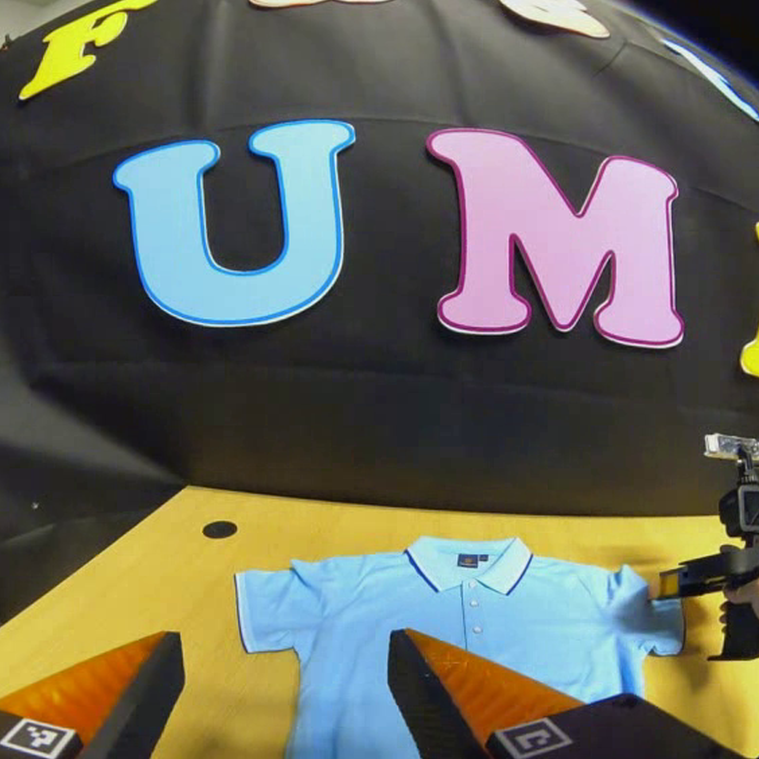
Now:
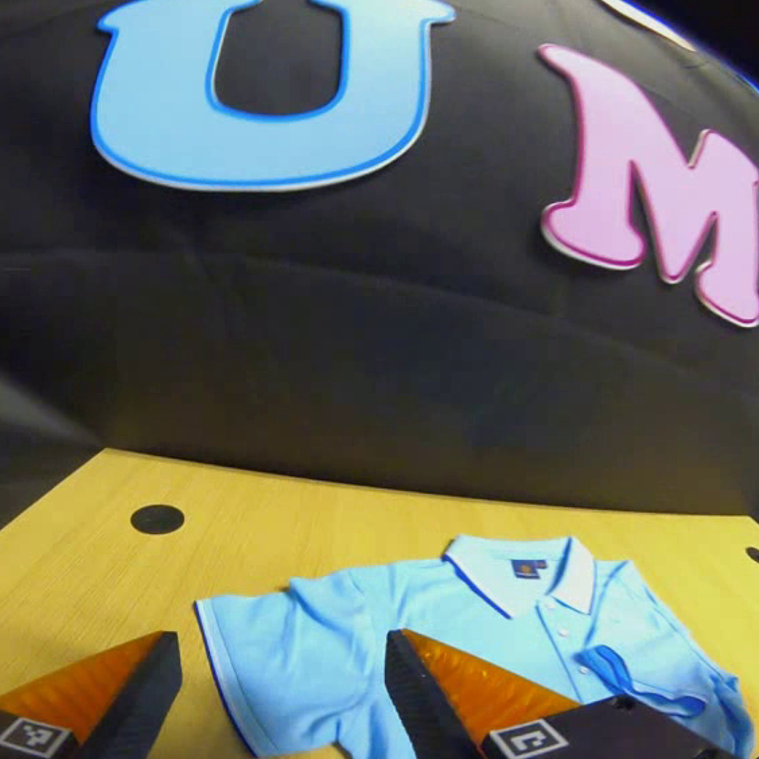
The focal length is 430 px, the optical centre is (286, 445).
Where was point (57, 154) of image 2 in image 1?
[122, 293]
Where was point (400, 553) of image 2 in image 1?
[376, 548]
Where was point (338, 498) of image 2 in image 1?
[342, 513]
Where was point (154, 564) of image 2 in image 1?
[211, 559]
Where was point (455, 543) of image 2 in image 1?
[416, 541]
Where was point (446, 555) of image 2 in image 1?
[406, 549]
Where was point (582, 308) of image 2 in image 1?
[487, 367]
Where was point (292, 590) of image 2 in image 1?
[294, 568]
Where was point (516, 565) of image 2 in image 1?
[461, 558]
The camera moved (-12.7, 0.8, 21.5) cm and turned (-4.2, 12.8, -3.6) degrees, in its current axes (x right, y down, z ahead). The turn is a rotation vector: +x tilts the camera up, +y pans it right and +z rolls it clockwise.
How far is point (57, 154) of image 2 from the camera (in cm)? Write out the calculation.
Match in image 1: (122, 293)
Lens distortion: too large to triangulate
Depth by eye ≈ 26.8 cm
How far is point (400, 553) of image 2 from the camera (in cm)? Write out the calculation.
Match in image 1: (376, 548)
Lens distortion: too large to triangulate
Depth by eye ≈ 39.4 cm
